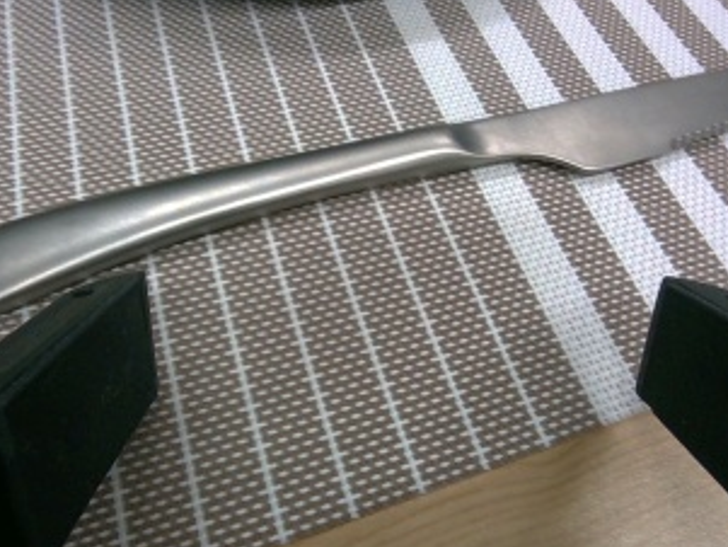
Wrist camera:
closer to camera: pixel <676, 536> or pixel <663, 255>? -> pixel <676, 536>
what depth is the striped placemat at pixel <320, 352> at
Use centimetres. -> ~10.4 cm
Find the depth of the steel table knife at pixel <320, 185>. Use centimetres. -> ~11.7 cm
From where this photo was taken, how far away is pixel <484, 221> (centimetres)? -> ~12.1 cm
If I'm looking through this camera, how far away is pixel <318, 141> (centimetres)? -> ~12.8 cm
